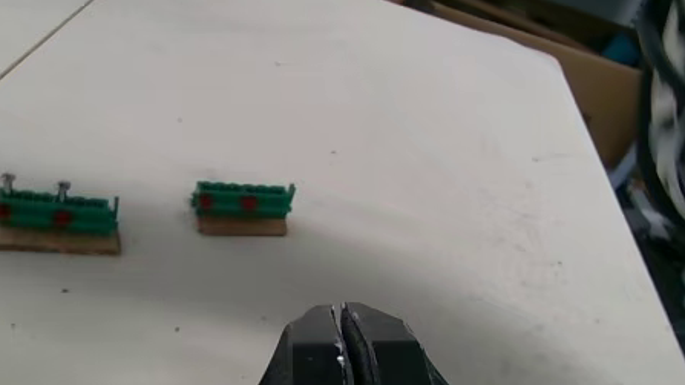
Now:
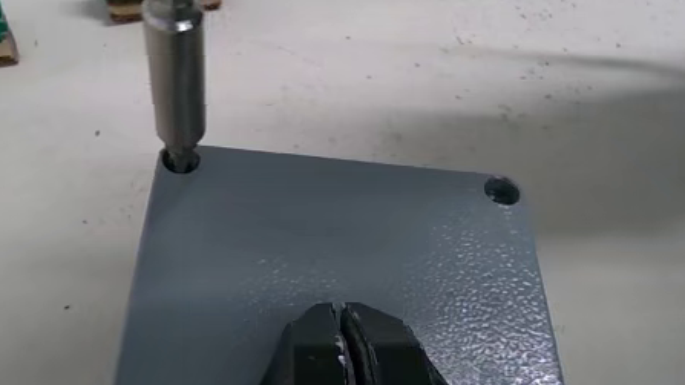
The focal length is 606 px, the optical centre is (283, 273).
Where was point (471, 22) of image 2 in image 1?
[482, 282]
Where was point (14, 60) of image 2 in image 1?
[117, 253]
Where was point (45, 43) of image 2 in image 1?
[143, 243]
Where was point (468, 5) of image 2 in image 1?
[480, 267]
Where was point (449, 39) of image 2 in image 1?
[464, 294]
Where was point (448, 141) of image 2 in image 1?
[459, 384]
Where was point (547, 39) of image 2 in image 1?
[542, 306]
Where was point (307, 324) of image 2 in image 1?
on the gripper
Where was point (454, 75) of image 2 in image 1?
[466, 327]
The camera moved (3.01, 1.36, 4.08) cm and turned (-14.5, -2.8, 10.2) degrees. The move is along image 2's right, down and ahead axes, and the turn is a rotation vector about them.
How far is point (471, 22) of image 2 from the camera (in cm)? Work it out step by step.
In image 1: (482, 282)
Lens distortion: small
Corrected for the turn = (482, 282) rotated by (14.5, 2.8, -10.2) degrees = (508, 85)
Disparity in y = 85 − 22 = 63 px
Pixels from centre = 85 − 273 = -188 px
Depth = (focal length × move down − pixels from centre × move ahead) ÷ disparity = (606 × 1.36 − (-188) × 4.08) ÷ 63 = (824.16 − (-767.04)) ÷ 63 = 1591.2 ÷ 63 = 25.3 cm
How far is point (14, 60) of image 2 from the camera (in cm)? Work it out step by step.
In image 1: (117, 253)
Lens distortion: small
Corrected for the turn = (117, 253) rotated by (14.5, 2.8, -10.2) degrees = (128, 125)
Disparity in x = 128 − 14 = 114 px
Pixels from centre = 128 − 283 = -155 px
Depth = (focal length × move right − pixels from centre × move ahead) ÷ disparity = (606 × 3.01 − (-155) × 4.08) ÷ 114 = (1824.06 − (-632.4)) ÷ 114 = 2456.46 ÷ 114 = 21.5 cm
